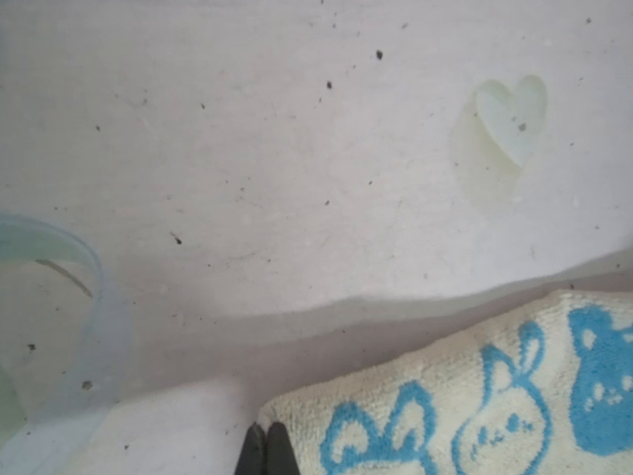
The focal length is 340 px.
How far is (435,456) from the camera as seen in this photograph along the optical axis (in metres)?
0.131

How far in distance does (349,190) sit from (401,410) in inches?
2.90

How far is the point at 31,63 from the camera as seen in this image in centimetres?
9.1

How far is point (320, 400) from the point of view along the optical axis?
4.44 inches

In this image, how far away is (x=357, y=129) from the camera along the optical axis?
0.127 m

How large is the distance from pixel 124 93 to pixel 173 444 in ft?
0.350

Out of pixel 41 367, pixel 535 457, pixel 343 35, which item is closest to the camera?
pixel 41 367

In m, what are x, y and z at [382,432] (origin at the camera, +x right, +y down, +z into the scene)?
(0.022, 0.062, 0.120)

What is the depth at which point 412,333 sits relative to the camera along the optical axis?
0.448 ft

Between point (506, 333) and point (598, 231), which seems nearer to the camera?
point (506, 333)

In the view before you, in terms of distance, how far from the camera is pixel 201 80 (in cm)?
10.8

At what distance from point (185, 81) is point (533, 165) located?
0.138 meters

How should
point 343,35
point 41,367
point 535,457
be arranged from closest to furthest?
point 41,367
point 343,35
point 535,457

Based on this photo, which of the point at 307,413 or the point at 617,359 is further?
the point at 617,359

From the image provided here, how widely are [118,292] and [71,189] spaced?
3.2 cm

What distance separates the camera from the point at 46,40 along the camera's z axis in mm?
92

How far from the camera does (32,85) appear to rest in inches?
3.59

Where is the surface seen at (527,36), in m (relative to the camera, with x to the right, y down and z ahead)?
(0.081, -0.073, 0.151)

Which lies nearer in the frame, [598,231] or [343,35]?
[343,35]

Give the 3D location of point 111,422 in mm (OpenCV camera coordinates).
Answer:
(-66, 55, 100)

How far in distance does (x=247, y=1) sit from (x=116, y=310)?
10.2cm

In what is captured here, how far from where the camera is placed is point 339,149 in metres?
0.125

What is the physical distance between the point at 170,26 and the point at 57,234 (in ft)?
0.229
